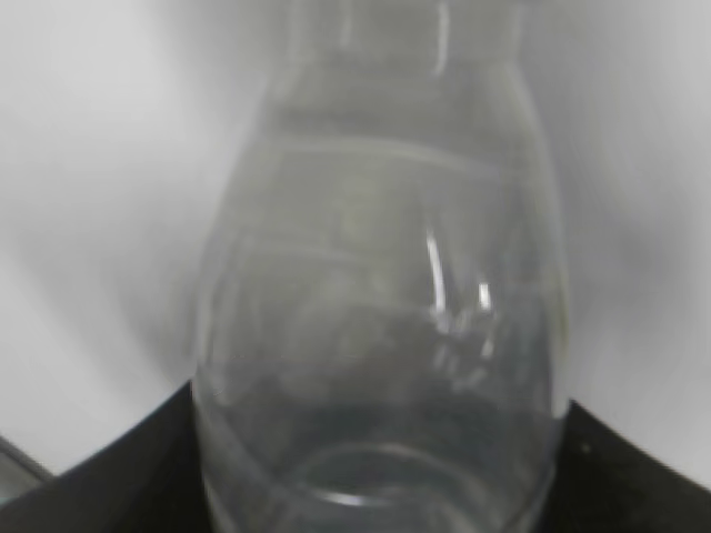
[request] How far away does the surface at 658,93 sit from the point where this was shot, in mm? Just the number.
[reply] 100
[request] Camera distance of the surface at 379,202, in mm? Just the number.
[reply] 109
[request] What is the true 3D distance from the surface at 92,430 to the surface at 216,144, in mm? Just the number.
[reply] 81
